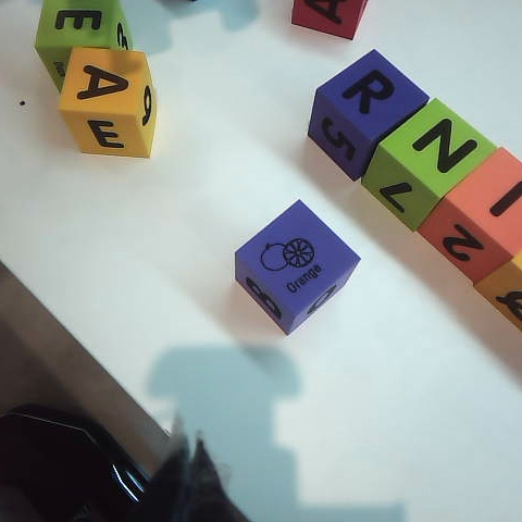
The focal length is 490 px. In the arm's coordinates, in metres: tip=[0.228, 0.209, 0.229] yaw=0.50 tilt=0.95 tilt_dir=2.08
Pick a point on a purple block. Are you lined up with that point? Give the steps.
Purple block: at (294, 265)
Where the gripper would land if lowered vertically: (226, 462)
Error right in the image: about 0.037 m
Error up in the image: about 0.103 m
Image right, in the arm's axes = (cos(yaw), sin(yaw)) = (cos(0.50), sin(0.50)) = (0.878, 0.479)
Image up, in the arm's axes = (-sin(yaw), cos(yaw)) = (-0.479, 0.878)
Move = error right * image right + error up * image up = 0.037 * (0.878, 0.479) + 0.103 * (-0.479, 0.878) = (-0.017, 0.108) m
New position = tip + move = (0.228, 0.209) + (-0.017, 0.108) = (0.211, 0.317) m
Distance to move = sqrt((-0.017)^2 + 0.108^2) = 0.109 m
Lined up (within 0.02 m)? 0.109 >= 0.02, so no
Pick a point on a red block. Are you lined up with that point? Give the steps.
Red block: at (333, 21)
Where the gripper would land if lowered vertically: (226, 462)
Error right in the image: about 0.074 m
Error up in the image: about 0.315 m
Image right, in the arm's axes = (cos(yaw), sin(yaw)) = (cos(0.50), sin(0.50)) = (0.878, 0.479)
Image up, in the arm's axes = (-sin(yaw), cos(yaw)) = (-0.479, 0.878)
Move = error right * image right + error up * image up = 0.074 * (0.878, 0.479) + 0.315 * (-0.479, 0.878) = (-0.086, 0.312) m
New position = tip + move = (0.228, 0.209) + (-0.086, 0.312) = (0.142, 0.521) m
Distance to move = sqrt((-0.086)^2 + 0.312^2) = 0.324 m
Lined up (within 0.02 m)? 0.324 >= 0.02, so no
